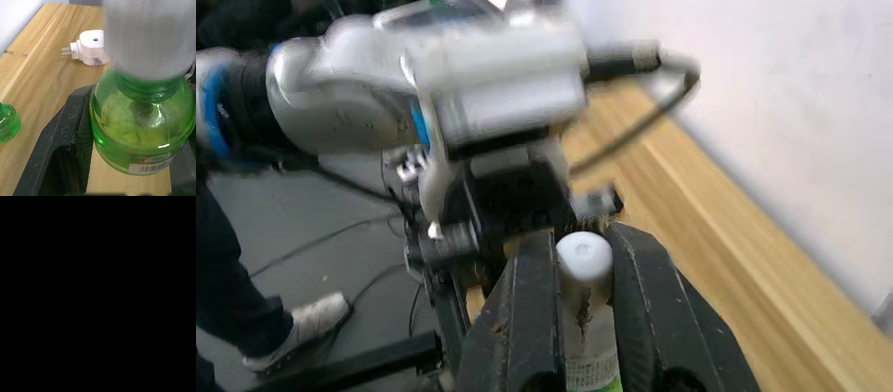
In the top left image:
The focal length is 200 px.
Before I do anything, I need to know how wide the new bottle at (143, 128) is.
0.039 m
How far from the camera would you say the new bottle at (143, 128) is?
0.067 m
